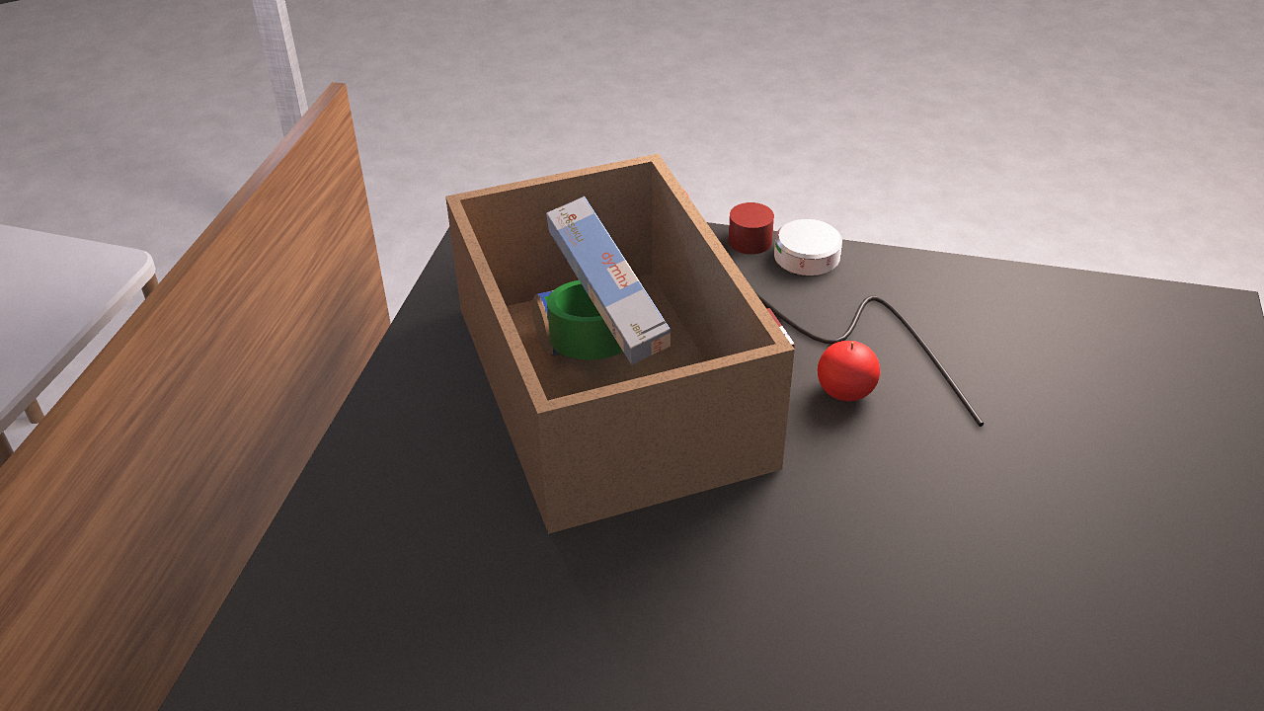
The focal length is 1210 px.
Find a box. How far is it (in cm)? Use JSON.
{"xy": [608, 280], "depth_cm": 125.8}
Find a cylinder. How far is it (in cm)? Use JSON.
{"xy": [750, 228], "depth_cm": 154.6}
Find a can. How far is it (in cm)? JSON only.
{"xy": [808, 247], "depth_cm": 152.4}
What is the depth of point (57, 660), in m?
1.194
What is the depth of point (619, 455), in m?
1.184
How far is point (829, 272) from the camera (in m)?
1.536
